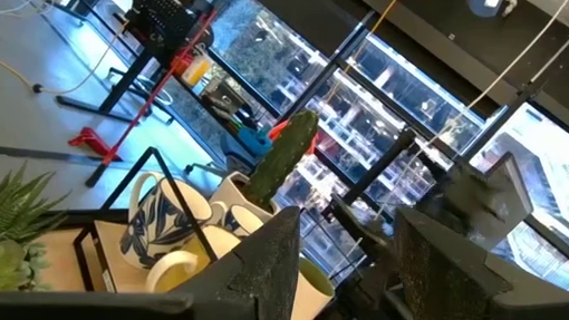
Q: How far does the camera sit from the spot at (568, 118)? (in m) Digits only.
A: 2.637
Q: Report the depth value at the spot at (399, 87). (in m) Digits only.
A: 3.156
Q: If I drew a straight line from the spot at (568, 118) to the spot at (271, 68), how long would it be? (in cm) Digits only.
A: 257.4
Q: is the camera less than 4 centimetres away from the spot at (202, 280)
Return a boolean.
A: False
